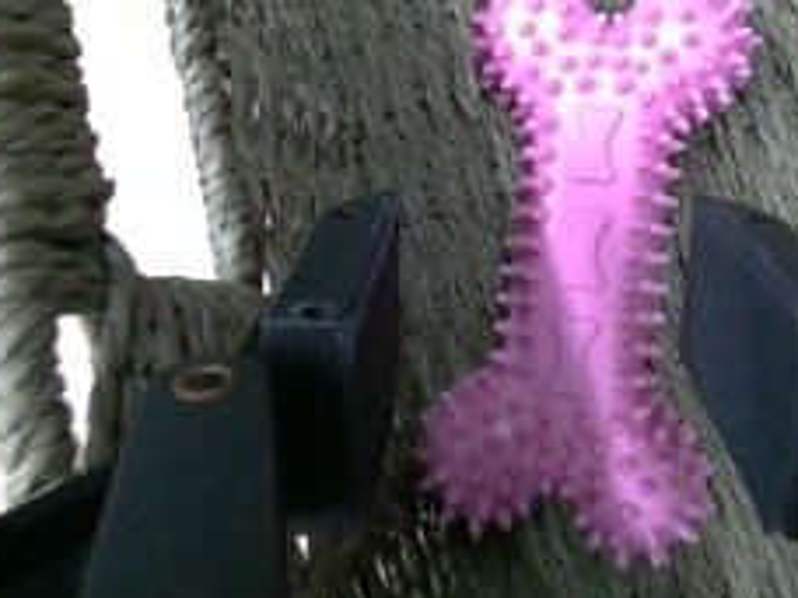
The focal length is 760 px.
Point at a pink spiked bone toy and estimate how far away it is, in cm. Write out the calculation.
Pixel: (558, 424)
Endpoints: (565, 499), (611, 19)
Size in the image = √((611 − 565)² + (499 − 19)²) = 482 px
Real size ≈ 9.2 cm
Depth = focal length × real size / size in the image = 760 × 9.2 / 482 = 14.5 cm
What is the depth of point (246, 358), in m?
0.07
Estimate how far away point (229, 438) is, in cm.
6.0
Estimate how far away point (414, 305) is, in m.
0.18
